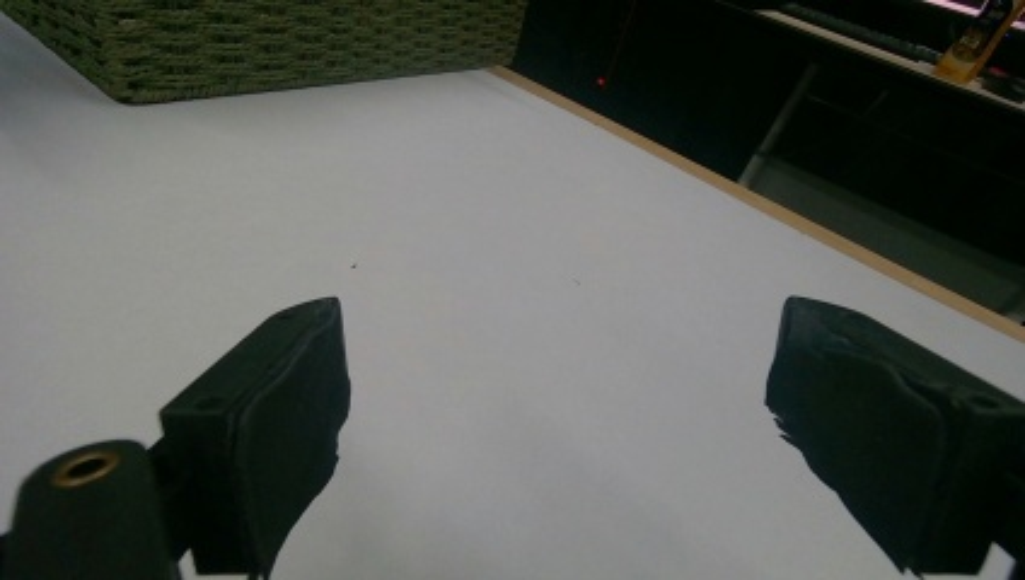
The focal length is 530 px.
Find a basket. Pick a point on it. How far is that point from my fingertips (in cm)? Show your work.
Where the fingertips would meet: pixel (553, 320), depth ≈ 11.2 cm
Basket: pixel (160, 51), depth ≈ 29.7 cm
Forward = object depth − fingertip depth = 29.7 − 11.2 = 18.5 cm
Right of the fingertips ≈ -20.9 cm
Down from the fingertips ≈ -14.2 cm
Straight-line distance = √(forward² + right² + down²) = √(18.5² + (-20.9)² + (-14.2)²) = 31.3 cm
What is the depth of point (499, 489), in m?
0.173
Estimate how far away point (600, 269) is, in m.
0.295
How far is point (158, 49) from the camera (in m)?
0.296
